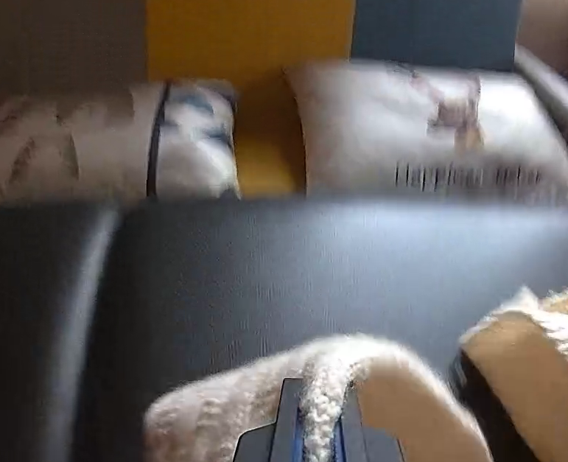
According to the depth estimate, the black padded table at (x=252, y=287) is 12.7 in from the camera.
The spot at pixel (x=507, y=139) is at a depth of 27.6 in.
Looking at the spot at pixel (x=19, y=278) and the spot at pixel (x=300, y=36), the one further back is the spot at pixel (x=300, y=36).
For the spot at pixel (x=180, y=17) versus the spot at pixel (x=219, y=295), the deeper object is the spot at pixel (x=180, y=17).
